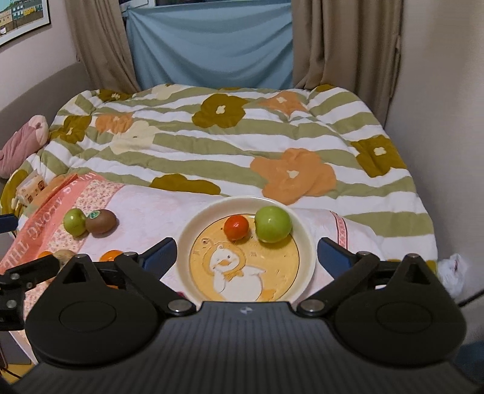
What's the grasp width for the green apple at (273, 220) in cm?
Answer:
5.1
Given the plate and the white dish, return the one farther from the camera.
Answer:
white dish
